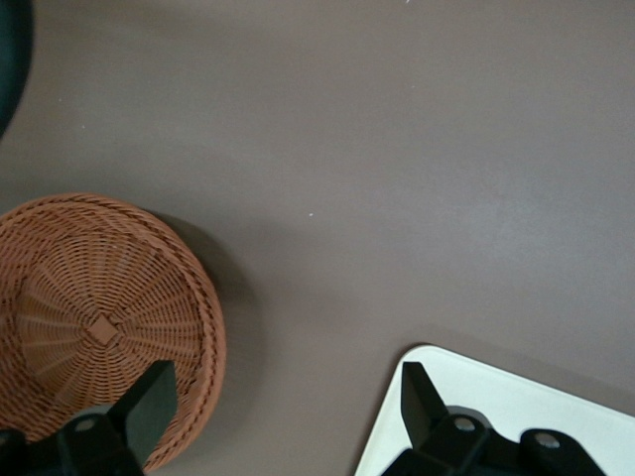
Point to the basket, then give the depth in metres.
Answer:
(100, 317), 0.415 metres

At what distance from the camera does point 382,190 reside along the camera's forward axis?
1.311ft

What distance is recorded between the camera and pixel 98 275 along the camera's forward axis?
1.352ft

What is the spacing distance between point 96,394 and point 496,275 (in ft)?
1.487

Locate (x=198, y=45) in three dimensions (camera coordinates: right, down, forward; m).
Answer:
(-0.127, -0.208, 0.401)

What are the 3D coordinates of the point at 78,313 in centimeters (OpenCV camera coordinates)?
(-26.4, 7.7, 41.8)

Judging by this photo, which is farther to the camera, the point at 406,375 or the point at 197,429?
the point at 197,429

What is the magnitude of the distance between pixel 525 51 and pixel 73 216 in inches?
18.90

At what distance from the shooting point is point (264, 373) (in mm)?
425

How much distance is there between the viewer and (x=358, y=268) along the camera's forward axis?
16.07 inches

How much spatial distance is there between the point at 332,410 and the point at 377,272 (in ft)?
0.529

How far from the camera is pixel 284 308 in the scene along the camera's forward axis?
0.418 meters

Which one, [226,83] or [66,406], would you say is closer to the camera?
[226,83]

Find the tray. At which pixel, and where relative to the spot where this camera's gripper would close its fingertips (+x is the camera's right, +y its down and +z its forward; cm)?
(516, 407), offset (22.0, 12.2, 24.2)

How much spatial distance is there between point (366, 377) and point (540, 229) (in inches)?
9.37

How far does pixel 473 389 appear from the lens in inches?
16.02

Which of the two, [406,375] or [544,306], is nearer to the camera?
[406,375]

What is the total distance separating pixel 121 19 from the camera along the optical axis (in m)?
0.405

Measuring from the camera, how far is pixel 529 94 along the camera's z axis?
38.2 centimetres
